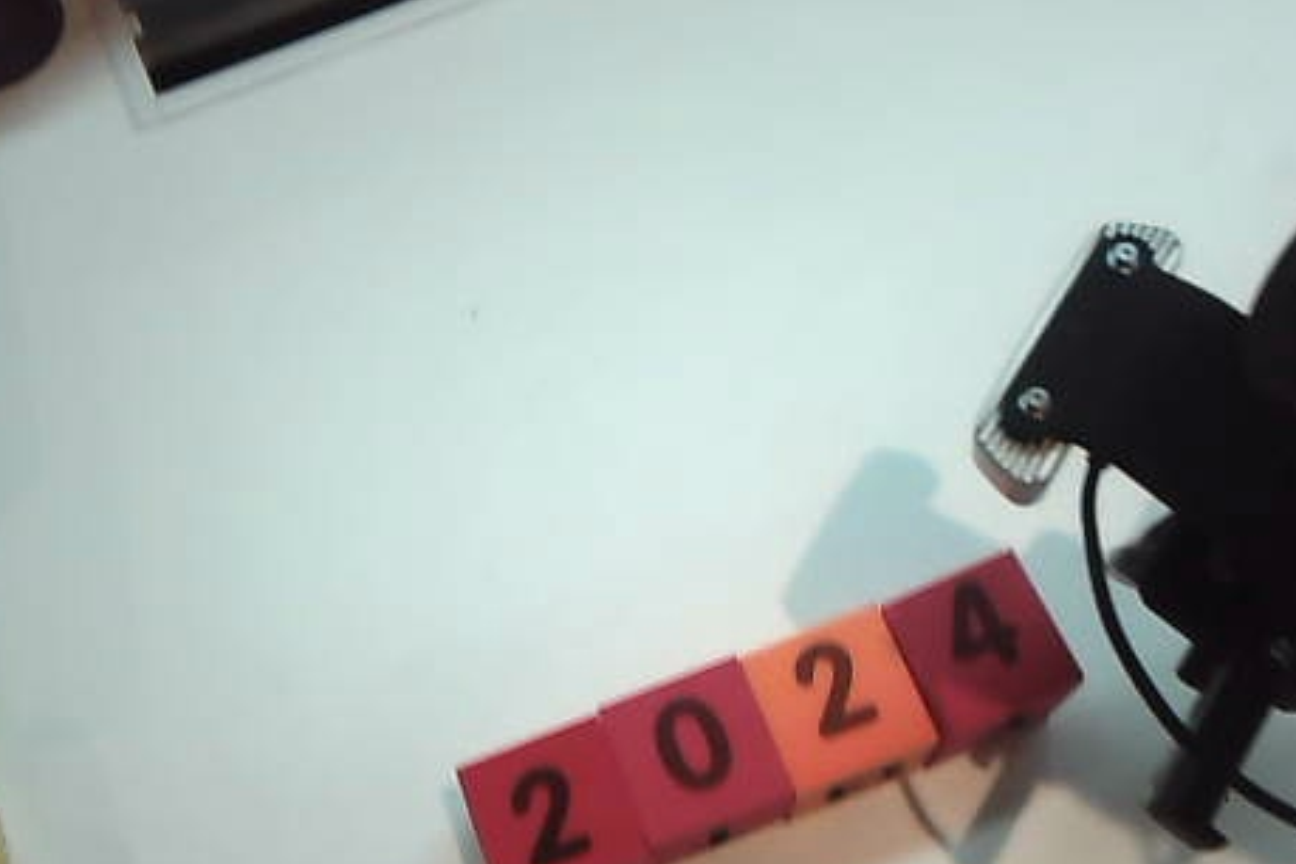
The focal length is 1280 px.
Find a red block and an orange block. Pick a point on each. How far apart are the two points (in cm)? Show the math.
Red block: pixel (690, 738), depth ~ 42.2 cm
Orange block: pixel (848, 721), depth ~ 42.2 cm
Difference in the image plane ~ 5.2 cm
Depth difference = 42.2 - 42.2 = 0.0 cm
Distance = sqrt(difference in the image plane**2 + depth difference**2) = sqrt(5.2**2 + 0.0**2) = 5.2 cm
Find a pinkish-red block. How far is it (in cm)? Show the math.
Location: (986, 653)
Edge pixels: (951, 577), (1019, 723)
Size in the image = sqrt((1019 - 951)**2 + (723 - 577)**2) = 161 px
Real size ~ 5.4 cm
Distance from the camera = focal length * real size / size in the image = 1280 * 5.4 / 161 = 42.9 cm
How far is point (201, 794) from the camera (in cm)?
47.4
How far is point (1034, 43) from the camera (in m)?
0.57
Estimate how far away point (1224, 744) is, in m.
0.33
